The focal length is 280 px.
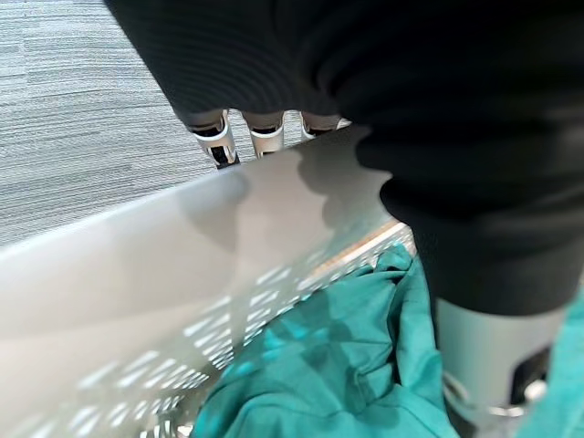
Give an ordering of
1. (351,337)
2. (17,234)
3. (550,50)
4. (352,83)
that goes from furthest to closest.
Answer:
(17,234)
(351,337)
(352,83)
(550,50)

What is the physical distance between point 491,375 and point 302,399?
0.396 feet

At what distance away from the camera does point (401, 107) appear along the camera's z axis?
5.3 cm

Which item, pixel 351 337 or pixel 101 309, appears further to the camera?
pixel 351 337

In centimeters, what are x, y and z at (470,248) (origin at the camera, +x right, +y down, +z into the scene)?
(3.1, 0.2, 5.2)

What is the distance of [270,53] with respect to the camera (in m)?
0.064

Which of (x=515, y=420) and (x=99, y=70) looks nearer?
(x=515, y=420)

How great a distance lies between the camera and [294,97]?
81 millimetres

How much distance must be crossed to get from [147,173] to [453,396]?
25.90 inches

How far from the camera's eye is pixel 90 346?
0.213 feet

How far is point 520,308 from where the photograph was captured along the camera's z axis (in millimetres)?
53

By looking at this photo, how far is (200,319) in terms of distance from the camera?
0.079 m

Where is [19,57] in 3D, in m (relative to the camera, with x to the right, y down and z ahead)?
(-0.607, -0.387, 0.610)

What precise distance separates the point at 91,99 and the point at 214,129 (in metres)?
0.676

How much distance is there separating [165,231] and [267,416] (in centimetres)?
12.3

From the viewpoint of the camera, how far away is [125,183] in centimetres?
58.7

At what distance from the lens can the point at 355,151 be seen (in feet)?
0.230
